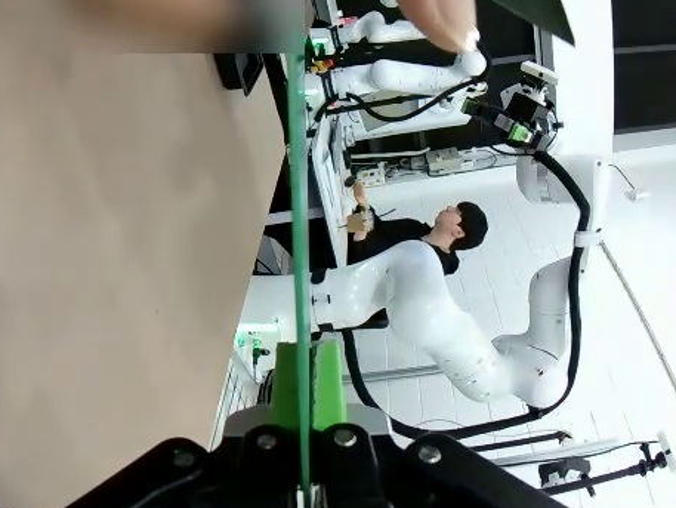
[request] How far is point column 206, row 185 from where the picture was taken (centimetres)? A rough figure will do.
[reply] Close to 57 centimetres.
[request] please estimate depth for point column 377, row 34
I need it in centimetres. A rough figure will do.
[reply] I'd estimate 253 centimetres.
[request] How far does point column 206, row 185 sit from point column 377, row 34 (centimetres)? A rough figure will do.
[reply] They're about 224 centimetres apart.
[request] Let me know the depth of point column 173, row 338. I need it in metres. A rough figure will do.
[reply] Depth: 0.44 metres.
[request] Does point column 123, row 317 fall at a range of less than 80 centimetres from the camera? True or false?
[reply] True.
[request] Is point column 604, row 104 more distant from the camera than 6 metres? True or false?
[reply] False.
